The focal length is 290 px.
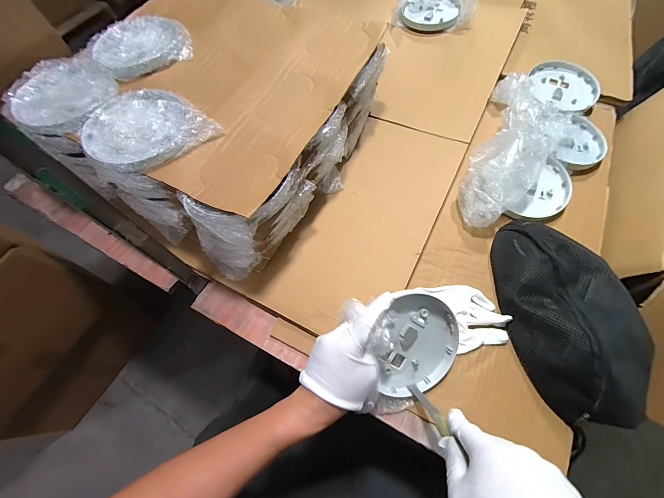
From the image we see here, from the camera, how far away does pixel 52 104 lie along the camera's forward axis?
41.8 centimetres

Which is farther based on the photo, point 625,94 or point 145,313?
point 145,313

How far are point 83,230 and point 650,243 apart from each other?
887 mm

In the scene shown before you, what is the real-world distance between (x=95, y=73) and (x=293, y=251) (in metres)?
0.397

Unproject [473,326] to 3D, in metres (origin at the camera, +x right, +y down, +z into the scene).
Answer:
(0.201, 0.110, 0.415)

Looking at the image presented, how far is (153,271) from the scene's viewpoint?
468mm

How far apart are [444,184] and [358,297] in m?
0.260

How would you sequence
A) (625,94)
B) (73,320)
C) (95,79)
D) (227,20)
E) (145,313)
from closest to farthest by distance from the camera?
1. (95,79)
2. (227,20)
3. (625,94)
4. (73,320)
5. (145,313)

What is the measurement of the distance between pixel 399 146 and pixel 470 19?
38.3 centimetres

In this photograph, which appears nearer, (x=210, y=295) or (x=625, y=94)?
(x=210, y=295)

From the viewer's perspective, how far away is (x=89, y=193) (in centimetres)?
24.0

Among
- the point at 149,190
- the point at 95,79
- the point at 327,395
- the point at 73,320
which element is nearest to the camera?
the point at 327,395

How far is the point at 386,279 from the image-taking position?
1.423ft

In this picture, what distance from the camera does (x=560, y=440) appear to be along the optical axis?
0.362 m

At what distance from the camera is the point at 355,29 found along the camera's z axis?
1.543 feet

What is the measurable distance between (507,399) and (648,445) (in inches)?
36.37

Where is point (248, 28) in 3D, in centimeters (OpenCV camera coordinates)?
(-14.5, -38.4, 50.8)

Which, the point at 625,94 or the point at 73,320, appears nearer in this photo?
the point at 625,94

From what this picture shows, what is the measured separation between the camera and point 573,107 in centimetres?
58.4

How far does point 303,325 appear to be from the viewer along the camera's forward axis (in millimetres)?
416

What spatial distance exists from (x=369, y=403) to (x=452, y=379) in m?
0.125

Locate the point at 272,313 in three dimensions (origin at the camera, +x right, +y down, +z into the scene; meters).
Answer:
(-0.088, 0.096, 0.429)

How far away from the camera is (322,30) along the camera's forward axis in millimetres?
479
